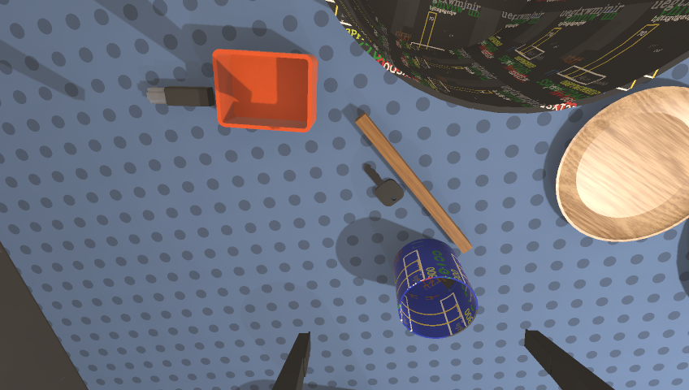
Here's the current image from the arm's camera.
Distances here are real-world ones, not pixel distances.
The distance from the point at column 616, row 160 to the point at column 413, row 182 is 6.6 inches.
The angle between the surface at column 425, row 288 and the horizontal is 0 degrees.
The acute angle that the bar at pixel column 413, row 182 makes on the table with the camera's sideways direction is 50 degrees.
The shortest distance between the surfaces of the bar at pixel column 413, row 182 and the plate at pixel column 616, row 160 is 3.1 inches.
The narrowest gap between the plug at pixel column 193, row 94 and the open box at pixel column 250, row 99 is 0.5 inches.
